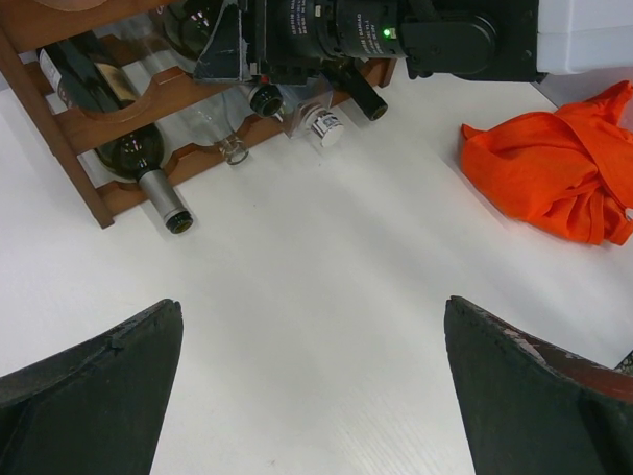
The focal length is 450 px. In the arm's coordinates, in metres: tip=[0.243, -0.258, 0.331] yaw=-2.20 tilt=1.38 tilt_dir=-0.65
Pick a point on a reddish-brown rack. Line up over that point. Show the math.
Reddish-brown rack: pixel (17, 25)
Where the gripper would land: (281, 429)
Gap right in the image: about -0.192 m
Gap up in the image: about 0.223 m
Image right, in the arm's axes = (cos(yaw), sin(yaw)) = (cos(-2.20), sin(-2.20)) = (-0.589, -0.808)
Image up, in the arm's axes = (-sin(yaw), cos(yaw)) = (0.808, -0.589)
Move = gap right * image right + gap up * image up = -0.192 * (-0.589, -0.808) + 0.223 * (0.808, -0.589) = (0.293, 0.024) m
New position = tip + move = (0.243, -0.258) + (0.293, 0.024) = (0.536, -0.234) m
Distance to move = sqrt(0.293^2 + 0.024^2) = 0.294 m
Already lined up (within 0.02 m)? 0.294 >= 0.02, so no
